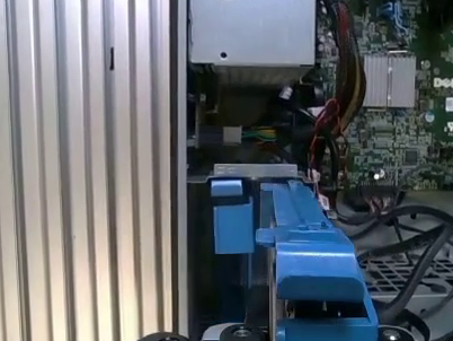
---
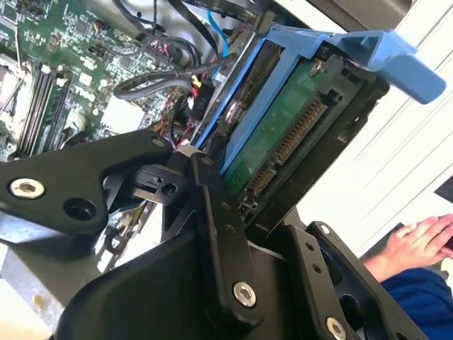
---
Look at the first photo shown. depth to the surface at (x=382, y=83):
35.8cm
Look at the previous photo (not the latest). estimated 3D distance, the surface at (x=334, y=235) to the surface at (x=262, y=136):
19.9cm
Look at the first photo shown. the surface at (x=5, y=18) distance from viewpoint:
38.3cm
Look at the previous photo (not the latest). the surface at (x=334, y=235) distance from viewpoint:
11.4cm
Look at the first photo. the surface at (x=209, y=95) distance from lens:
26.1cm
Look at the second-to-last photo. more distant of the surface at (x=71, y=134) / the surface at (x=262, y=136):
The surface at (x=71, y=134)
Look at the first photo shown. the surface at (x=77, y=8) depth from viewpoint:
38.5cm
